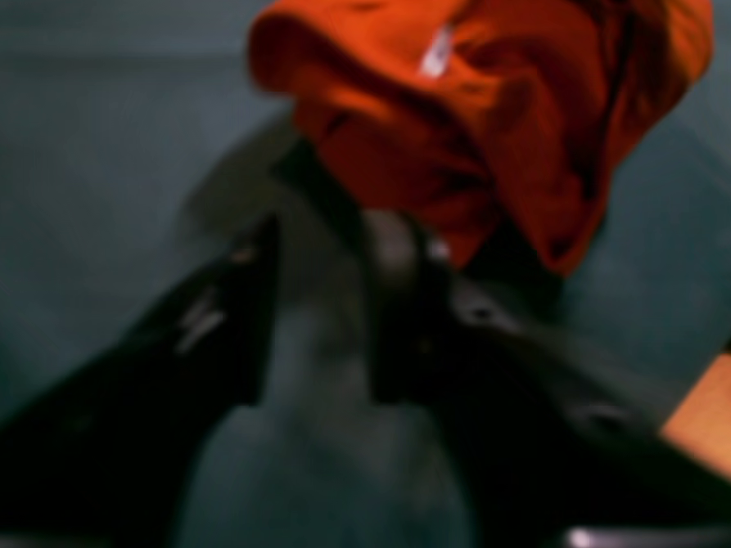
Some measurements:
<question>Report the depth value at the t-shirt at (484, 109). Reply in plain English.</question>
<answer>I'd estimate 19.9 centimetres.</answer>
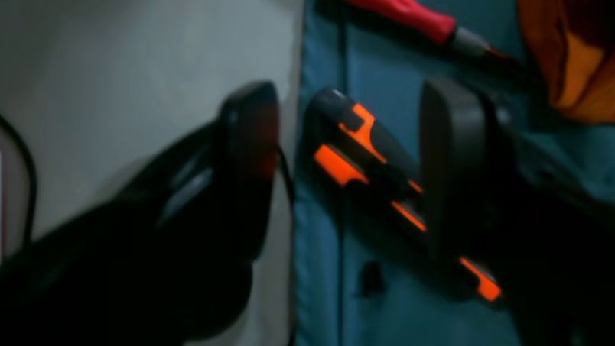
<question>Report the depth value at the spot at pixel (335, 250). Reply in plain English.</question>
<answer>I'd estimate 23.8 centimetres.</answer>
